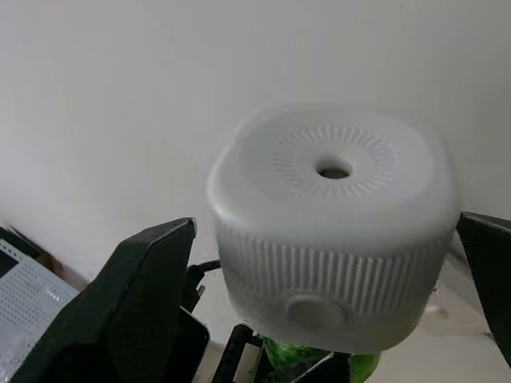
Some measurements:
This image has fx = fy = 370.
Tell me how wide the mosquito repellent heater is.
54 mm

